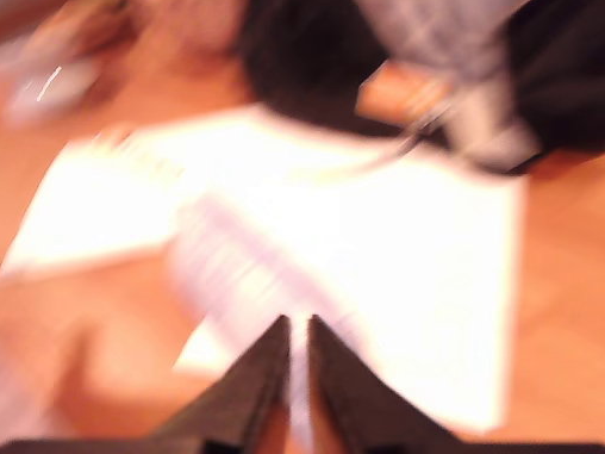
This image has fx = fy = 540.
Farther one, the spot at (513, 179) or the spot at (537, 325)?
The spot at (513, 179).
I'd like the distance from the camera to the spot at (548, 178).
Approximately 435 mm.
What's the camera's distance to the spot at (390, 187)?
Approximately 467 mm.
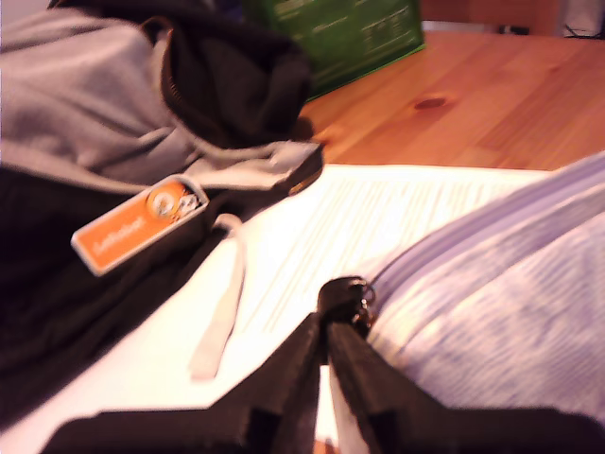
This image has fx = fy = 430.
Farther one, the spot at (309, 251) or the spot at (370, 170)?
The spot at (370, 170).
I'd like the distance from the camera to the spot at (518, 423).
Approximately 54 mm.
What's the camera's distance to the spot at (188, 310)?
Approximately 276 mm.
